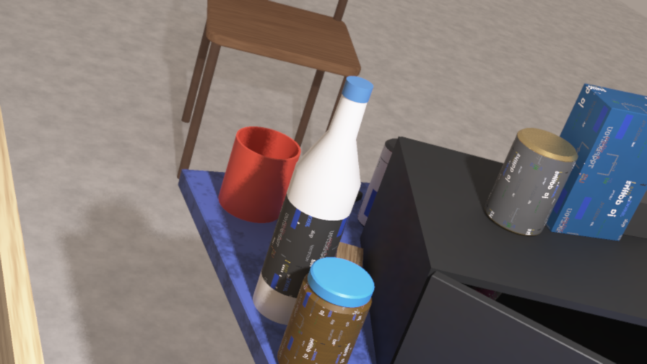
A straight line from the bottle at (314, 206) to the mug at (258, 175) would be 23 centimeters long.
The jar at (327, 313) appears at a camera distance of 92 centimeters.
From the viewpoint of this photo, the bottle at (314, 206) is 98 centimeters away.
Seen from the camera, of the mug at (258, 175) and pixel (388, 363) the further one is the mug at (258, 175).
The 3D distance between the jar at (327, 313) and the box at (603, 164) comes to 38 centimeters.
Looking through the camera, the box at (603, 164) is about 106 centimeters away.
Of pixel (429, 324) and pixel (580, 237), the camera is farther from pixel (580, 237).
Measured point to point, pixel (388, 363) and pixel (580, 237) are 30 centimeters apart.
